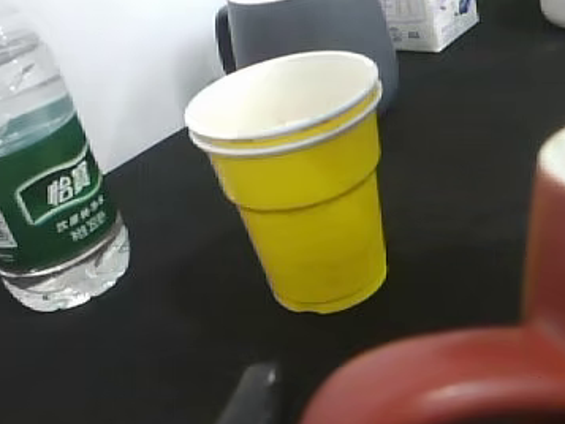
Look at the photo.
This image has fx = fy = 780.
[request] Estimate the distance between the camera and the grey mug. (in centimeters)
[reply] 40.9
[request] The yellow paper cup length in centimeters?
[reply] 10.0
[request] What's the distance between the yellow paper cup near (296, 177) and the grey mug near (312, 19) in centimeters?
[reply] 16.9
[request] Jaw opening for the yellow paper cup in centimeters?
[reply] 5.8
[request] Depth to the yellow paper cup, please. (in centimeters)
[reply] 26.6
